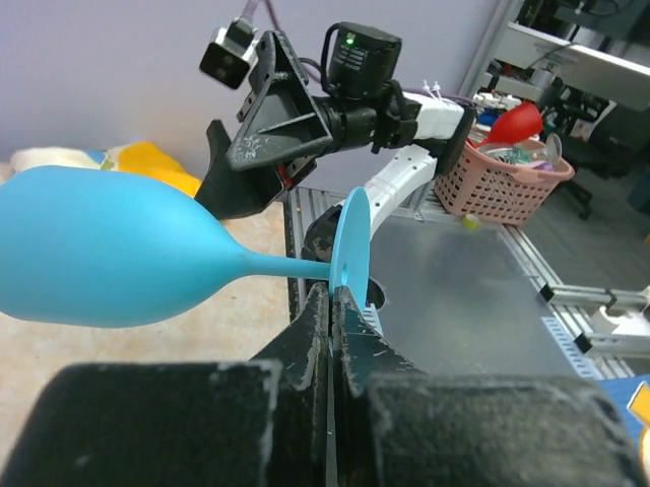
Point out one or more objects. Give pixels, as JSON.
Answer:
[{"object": "blue glass", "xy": [96, 261]}]

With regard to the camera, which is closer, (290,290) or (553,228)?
(290,290)

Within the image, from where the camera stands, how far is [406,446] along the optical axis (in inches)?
1.20

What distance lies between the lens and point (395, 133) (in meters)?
0.43

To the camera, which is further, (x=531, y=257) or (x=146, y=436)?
(x=531, y=257)

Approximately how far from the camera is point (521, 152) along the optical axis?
89.6 centimetres

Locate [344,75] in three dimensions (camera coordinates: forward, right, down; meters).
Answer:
(0.366, 0.014, -0.156)

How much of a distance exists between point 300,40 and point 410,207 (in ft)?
1.44

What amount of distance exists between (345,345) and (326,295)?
4.2 cm

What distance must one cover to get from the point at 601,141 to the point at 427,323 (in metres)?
3.51

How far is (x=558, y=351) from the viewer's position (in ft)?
2.25

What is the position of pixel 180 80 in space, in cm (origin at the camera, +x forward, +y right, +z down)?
(71.7, -27.3, -29.8)

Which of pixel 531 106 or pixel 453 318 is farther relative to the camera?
pixel 531 106

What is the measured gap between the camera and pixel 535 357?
0.66 metres

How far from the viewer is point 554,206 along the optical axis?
315.2cm

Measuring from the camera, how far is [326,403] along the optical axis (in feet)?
0.25

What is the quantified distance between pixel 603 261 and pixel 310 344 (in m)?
3.13

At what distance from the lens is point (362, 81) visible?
37.0 centimetres
